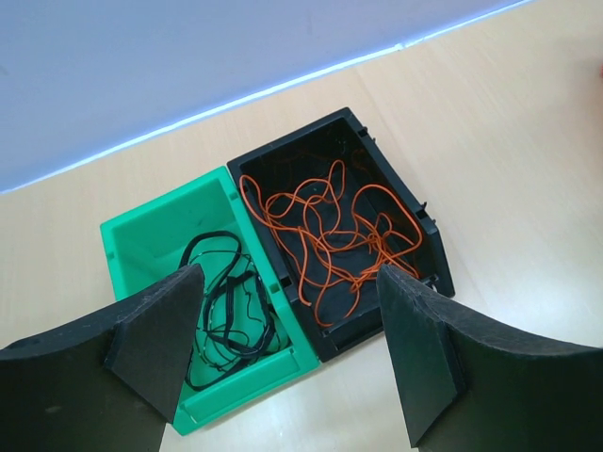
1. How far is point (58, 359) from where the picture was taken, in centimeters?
6.3
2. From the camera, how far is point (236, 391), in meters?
0.278
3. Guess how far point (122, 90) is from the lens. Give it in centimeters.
39.8
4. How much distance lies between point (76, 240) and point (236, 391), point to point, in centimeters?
26.5
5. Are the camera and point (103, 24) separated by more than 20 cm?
yes
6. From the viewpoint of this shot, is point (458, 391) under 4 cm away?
no
